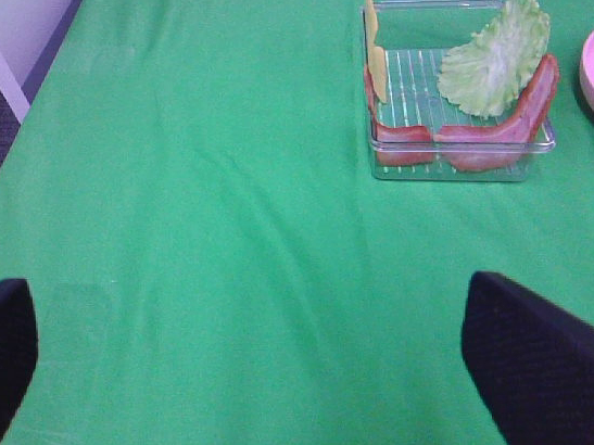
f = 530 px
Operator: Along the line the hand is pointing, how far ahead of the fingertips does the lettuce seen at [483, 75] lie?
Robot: The lettuce seen at [483, 75]: 37.6 cm.
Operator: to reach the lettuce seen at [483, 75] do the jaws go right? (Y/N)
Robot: Y
